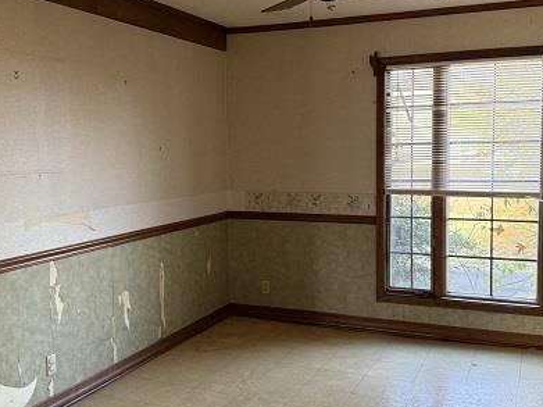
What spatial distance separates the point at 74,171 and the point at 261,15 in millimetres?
1958

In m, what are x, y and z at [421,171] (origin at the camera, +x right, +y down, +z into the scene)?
(1.14, -0.24, 4.65)

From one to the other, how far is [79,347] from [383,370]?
6.35 feet

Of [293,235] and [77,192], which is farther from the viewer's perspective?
[293,235]

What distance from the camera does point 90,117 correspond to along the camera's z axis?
3764 millimetres

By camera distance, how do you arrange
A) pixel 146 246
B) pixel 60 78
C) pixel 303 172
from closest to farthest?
pixel 60 78
pixel 146 246
pixel 303 172

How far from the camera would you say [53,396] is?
350 centimetres

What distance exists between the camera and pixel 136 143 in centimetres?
418

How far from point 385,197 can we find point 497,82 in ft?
3.85

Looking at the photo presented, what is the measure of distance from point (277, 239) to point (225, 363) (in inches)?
51.2

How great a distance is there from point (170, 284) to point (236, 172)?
1.22 m

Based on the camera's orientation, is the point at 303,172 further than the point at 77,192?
Yes

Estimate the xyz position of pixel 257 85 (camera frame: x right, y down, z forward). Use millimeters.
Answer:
(-115, -987, 5160)

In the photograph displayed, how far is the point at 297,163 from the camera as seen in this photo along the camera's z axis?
16.6 ft

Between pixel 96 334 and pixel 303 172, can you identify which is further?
pixel 303 172

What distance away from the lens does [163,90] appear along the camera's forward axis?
14.6 ft

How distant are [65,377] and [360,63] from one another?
305 centimetres

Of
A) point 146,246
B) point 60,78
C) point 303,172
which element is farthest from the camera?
point 303,172

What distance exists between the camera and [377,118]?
4741 millimetres

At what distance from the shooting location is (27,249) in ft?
10.9

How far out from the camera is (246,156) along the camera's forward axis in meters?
5.26

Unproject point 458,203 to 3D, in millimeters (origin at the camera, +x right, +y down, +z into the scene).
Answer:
(1406, 0, 4598)

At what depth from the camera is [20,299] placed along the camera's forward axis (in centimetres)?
327
